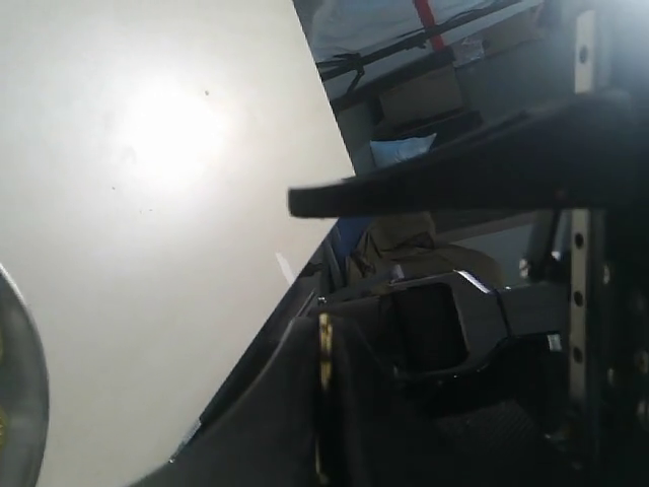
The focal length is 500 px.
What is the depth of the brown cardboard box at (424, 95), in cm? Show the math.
True span ≈ 52.3 cm
Edge pixels: (383, 109), (459, 85)
Span in the image = √((459 - 383)² + (109 - 85)²) = 80 px
Depth = focal length · true span / span in the image = 500 · 52.3 / 80 = 326.9 cm
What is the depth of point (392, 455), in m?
0.065
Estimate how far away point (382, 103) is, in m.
3.510
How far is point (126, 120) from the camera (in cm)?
39.2
